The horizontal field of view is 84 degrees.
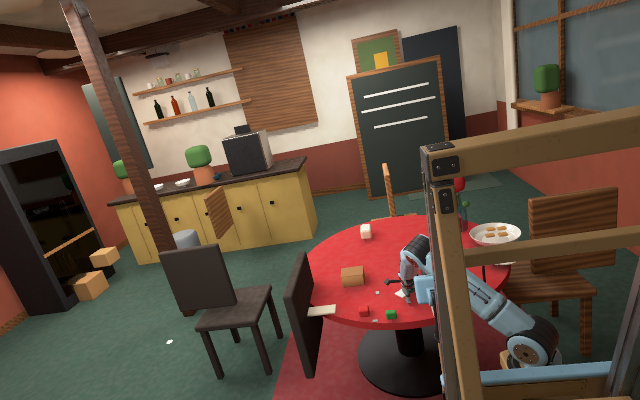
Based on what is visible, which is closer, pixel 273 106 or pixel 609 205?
pixel 609 205

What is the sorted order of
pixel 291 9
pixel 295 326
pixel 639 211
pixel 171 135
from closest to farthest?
pixel 295 326
pixel 639 211
pixel 291 9
pixel 171 135

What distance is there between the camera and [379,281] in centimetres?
202.2

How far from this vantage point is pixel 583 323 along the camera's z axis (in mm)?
2091

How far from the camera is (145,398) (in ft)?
8.642

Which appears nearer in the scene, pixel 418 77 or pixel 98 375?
pixel 98 375

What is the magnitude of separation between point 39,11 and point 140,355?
338.6 cm

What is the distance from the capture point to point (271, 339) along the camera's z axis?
116.47 inches

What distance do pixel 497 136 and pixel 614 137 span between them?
164 mm

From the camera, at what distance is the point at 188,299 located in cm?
266.6

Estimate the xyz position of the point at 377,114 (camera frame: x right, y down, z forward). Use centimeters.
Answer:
(83.0, -123.4, 516.5)

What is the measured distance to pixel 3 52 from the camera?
453.4cm

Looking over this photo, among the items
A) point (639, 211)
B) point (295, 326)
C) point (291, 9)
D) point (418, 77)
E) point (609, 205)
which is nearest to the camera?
point (295, 326)

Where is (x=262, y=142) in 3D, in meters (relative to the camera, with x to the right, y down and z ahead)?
(-0.710, -0.710, 4.415)

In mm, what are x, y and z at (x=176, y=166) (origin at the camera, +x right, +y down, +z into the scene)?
(-2628, -613, 6551)

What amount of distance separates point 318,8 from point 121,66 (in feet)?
11.342

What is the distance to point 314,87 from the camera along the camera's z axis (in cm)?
582.0

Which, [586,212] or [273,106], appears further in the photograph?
[273,106]

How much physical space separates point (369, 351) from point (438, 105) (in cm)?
370.5

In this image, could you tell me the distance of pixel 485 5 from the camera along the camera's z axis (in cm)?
517.7

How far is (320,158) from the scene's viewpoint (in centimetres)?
619.7

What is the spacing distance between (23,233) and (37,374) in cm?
157.8

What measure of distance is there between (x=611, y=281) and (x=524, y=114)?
2.624 meters
